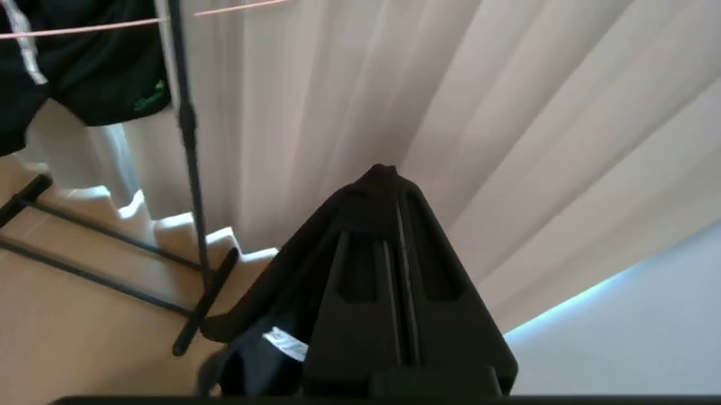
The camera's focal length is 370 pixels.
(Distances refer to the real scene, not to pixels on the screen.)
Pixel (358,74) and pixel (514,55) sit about twenty-seven centimetres from each other.
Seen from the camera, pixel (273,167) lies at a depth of one hundred three centimetres.
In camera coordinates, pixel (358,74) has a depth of seventy centimetres.
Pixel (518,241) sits ninety-three centimetres from the camera.
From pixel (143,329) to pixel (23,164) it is eighty-one centimetres.
